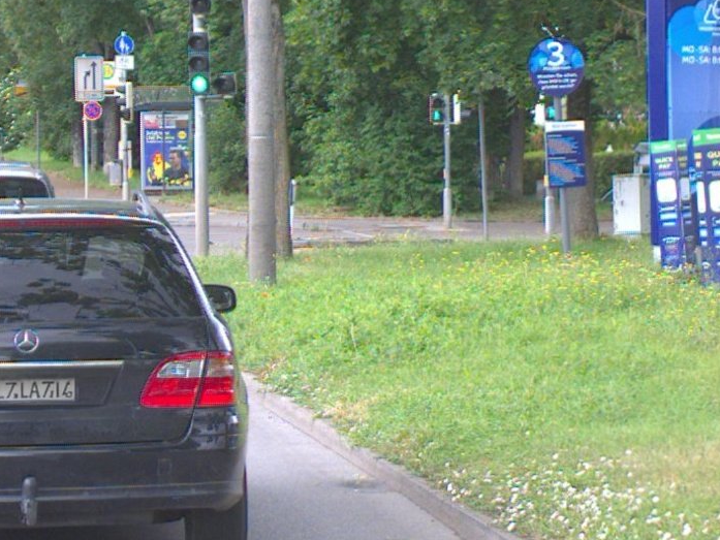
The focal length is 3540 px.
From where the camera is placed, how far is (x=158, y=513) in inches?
510

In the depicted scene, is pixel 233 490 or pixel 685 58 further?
pixel 685 58

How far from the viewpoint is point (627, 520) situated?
45.2ft

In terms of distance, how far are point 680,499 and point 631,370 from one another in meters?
7.11

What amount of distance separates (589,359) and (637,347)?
16.6 inches

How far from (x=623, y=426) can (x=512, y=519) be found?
2933 mm

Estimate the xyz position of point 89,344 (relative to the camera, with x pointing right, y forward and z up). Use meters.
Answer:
(-0.99, 12.91, -0.27)

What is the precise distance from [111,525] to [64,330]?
0.73 m

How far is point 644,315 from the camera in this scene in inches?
949

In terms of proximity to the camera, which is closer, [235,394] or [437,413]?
[235,394]

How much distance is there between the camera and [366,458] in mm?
19453

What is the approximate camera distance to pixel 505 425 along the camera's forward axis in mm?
18126

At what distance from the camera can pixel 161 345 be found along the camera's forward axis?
1288 cm

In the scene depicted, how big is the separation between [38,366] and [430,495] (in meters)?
4.44

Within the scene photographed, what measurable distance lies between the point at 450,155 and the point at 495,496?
6037cm

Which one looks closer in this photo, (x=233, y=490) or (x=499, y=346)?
(x=233, y=490)

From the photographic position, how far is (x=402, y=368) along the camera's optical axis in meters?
22.7

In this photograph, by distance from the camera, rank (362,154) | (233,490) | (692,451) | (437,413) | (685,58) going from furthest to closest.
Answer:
(362,154), (685,58), (437,413), (692,451), (233,490)

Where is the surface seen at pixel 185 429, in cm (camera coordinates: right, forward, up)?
(-64, 1296, -58)

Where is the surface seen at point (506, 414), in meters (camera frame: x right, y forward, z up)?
(0.77, 18.69, -0.75)

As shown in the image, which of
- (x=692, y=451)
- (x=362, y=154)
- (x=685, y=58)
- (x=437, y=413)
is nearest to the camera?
(x=692, y=451)

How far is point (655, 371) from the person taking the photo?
20.7 meters

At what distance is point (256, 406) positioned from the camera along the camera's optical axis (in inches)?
515
